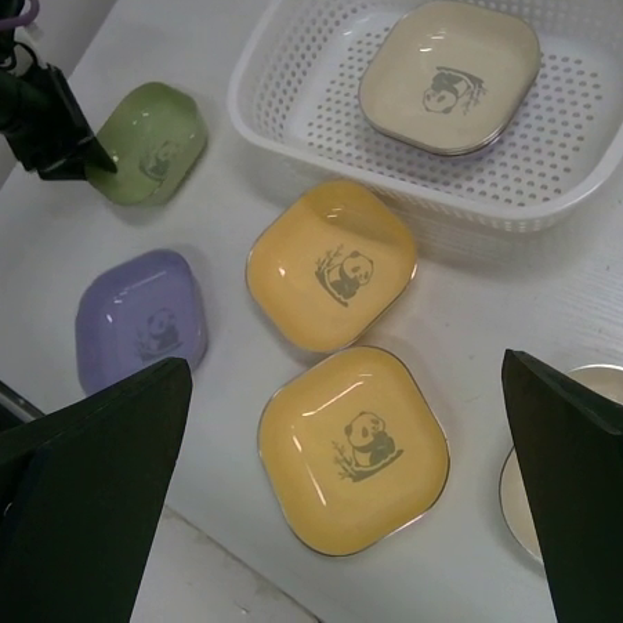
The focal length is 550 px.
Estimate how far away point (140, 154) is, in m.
0.639
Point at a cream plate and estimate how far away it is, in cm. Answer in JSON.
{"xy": [446, 83], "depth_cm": 51.0}
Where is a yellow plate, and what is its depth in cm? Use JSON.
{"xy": [351, 439], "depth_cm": 45.5}
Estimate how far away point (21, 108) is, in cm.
49.0
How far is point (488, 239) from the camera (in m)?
0.473
